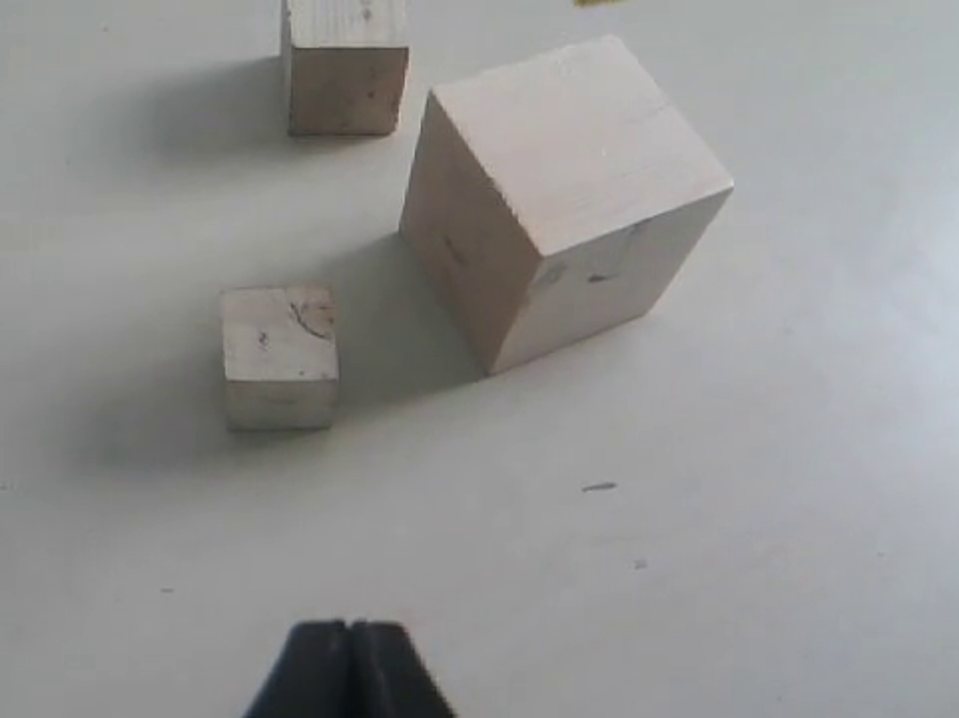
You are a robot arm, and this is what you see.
- the cube near (565, 190) est. width: 0.110 m
